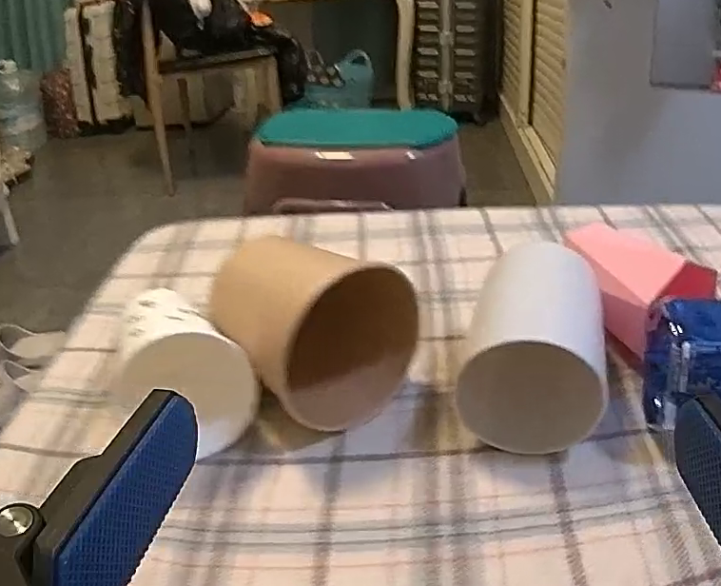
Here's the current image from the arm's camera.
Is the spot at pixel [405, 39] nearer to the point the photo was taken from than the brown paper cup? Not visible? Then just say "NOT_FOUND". no
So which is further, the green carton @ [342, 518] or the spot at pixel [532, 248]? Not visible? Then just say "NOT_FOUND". NOT_FOUND
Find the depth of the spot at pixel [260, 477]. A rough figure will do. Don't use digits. two hundred seventy-two millimetres
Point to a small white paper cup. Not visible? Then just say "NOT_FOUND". [185, 374]
